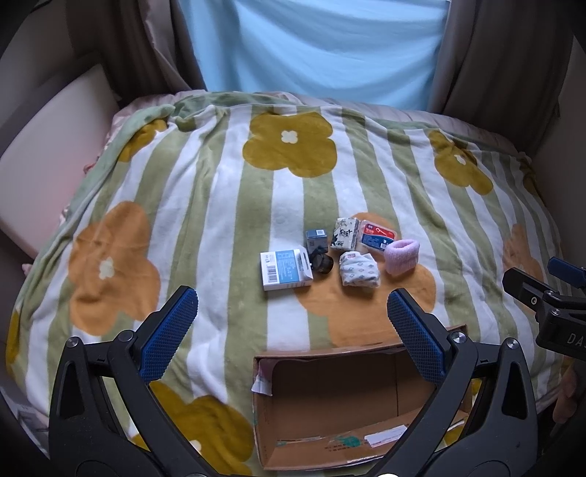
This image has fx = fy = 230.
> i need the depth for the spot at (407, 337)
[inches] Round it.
About 3 in from the camera.
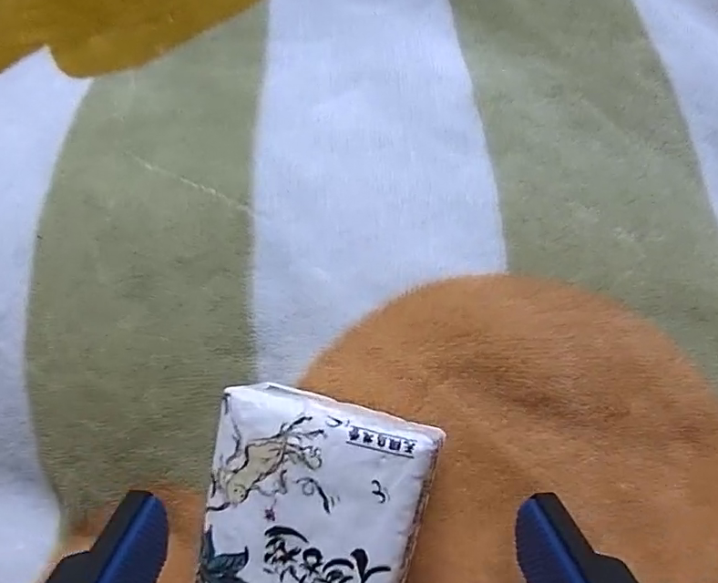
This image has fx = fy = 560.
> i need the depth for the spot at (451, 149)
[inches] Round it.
About 6 in from the camera.
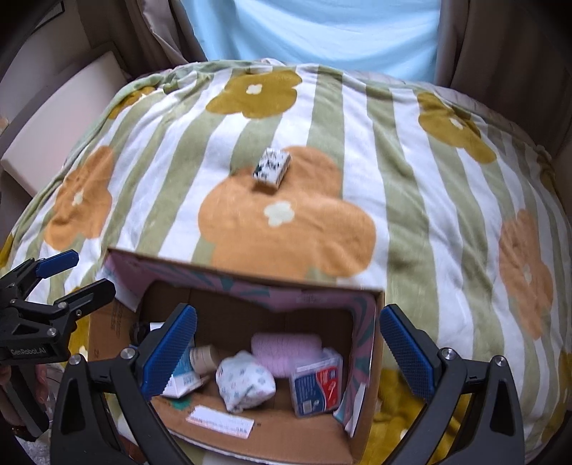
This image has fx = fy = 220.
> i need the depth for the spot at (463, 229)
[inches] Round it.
About 10 in from the camera.
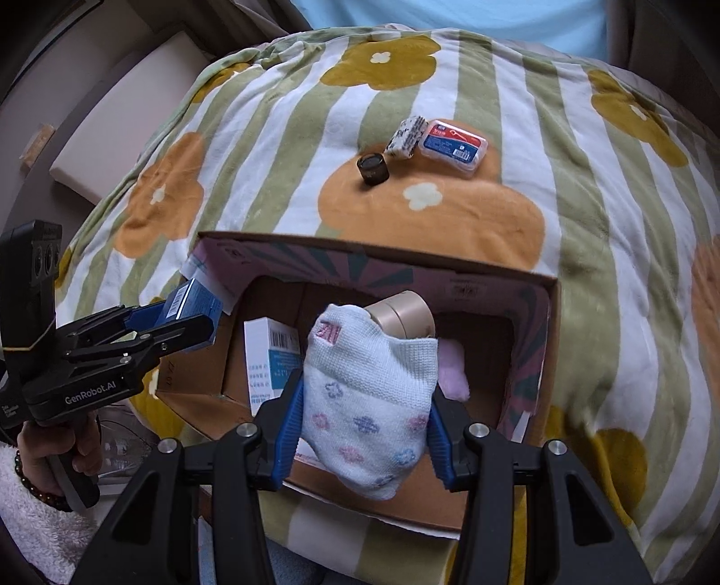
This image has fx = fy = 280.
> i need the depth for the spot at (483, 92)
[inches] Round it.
About 11 in from the camera.
